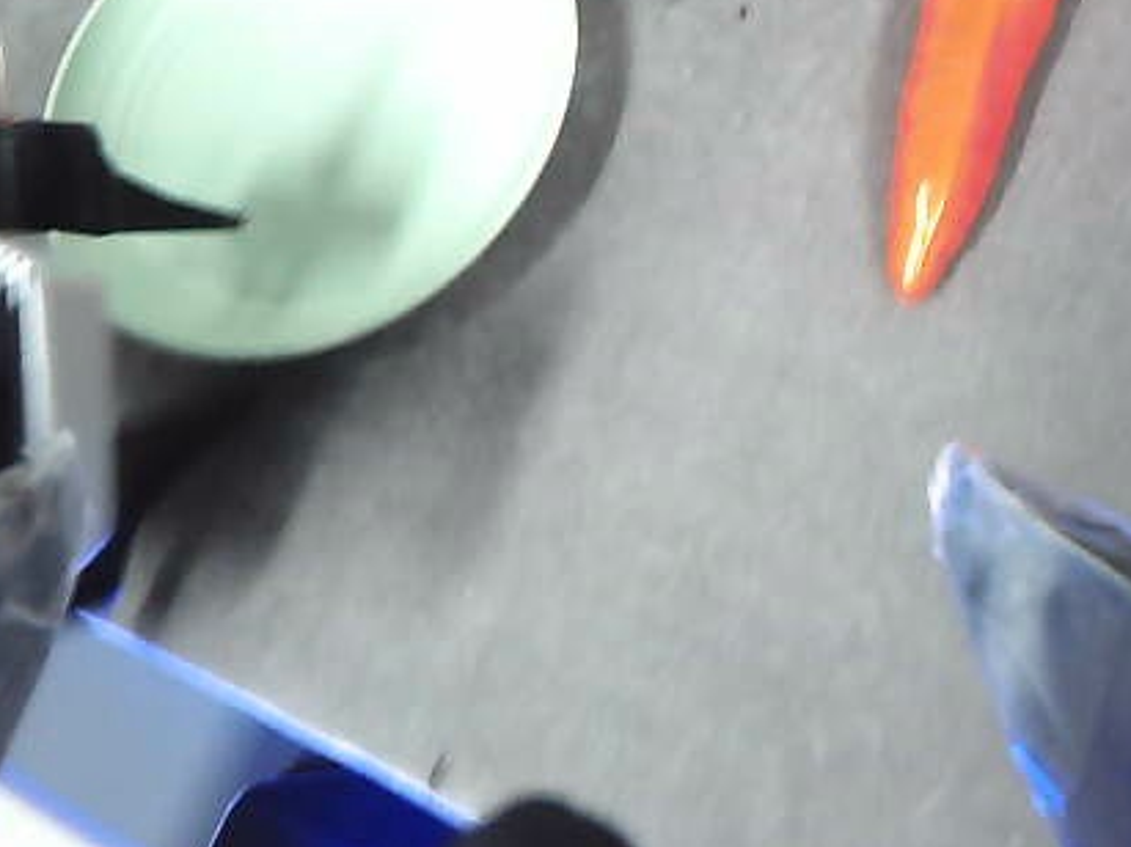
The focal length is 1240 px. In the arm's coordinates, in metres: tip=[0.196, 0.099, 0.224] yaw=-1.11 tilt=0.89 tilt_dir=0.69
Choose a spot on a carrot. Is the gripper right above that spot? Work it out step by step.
Carrot: at (986, 28)
Spot straight below the gripper: (743, 731)
Gap right in the picture ~ 0.086 m
Gap up in the picture ~ 0.177 m
Picture right, in the arm's axes = (cos(yaw), sin(yaw)) = (cos(-1.11), sin(-1.11)) = (0.445, -0.896)
Picture up, in the arm's axes = (-sin(yaw), cos(yaw)) = (0.896, 0.445)
Move = gap right * picture right + gap up * picture up = 0.086 * (0.445, -0.896) + 0.177 * (0.896, 0.445) = (0.197, 0.002) m
New position = tip + move = (0.196, 0.099) + (0.197, 0.002) = (0.393, 0.101) m
Length of the move = sqrt(0.197**2 + 0.002**2) = 0.197 m
Lined up (within 0.02 m)? 0.197 >= 0.02, so no
